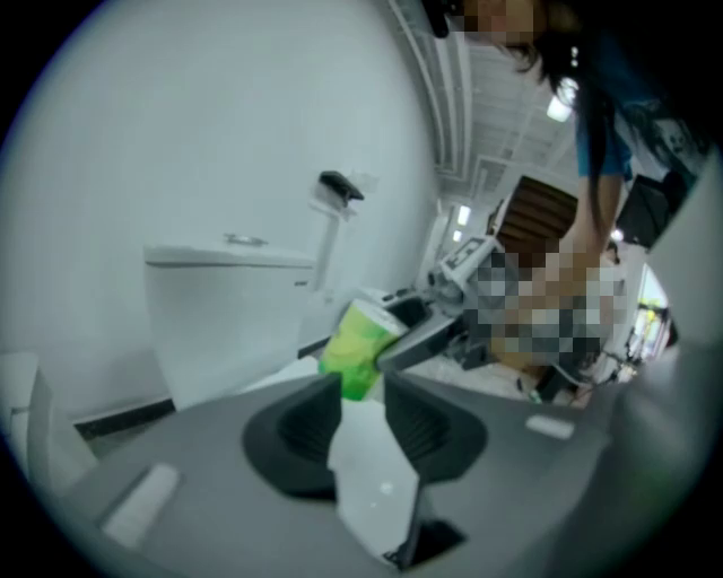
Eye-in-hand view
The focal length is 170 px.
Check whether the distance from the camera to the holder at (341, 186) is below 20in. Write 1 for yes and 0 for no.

0

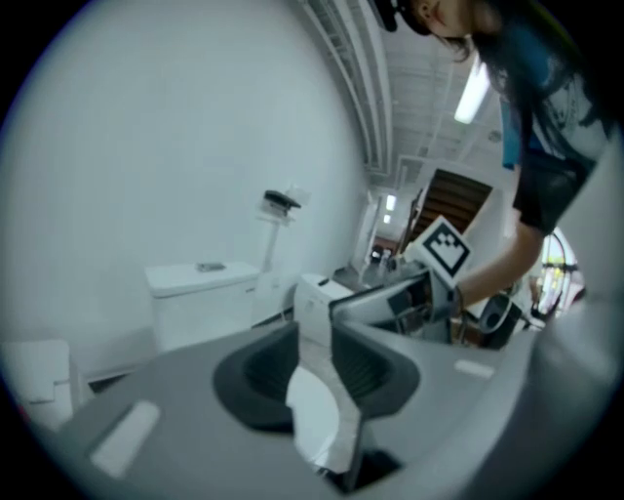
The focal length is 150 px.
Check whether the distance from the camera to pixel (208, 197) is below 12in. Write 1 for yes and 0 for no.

0

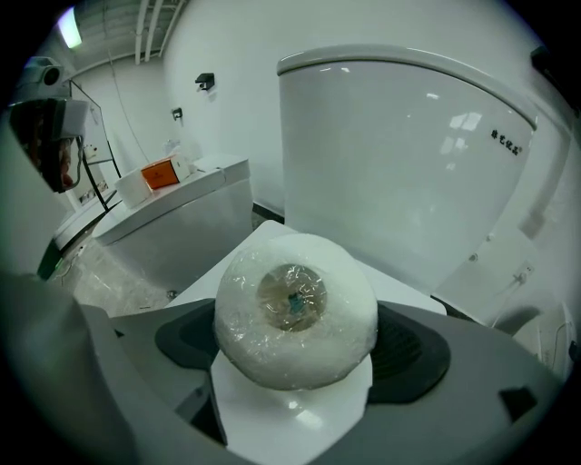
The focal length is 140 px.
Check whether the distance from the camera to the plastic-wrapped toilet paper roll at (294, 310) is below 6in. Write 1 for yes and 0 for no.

1

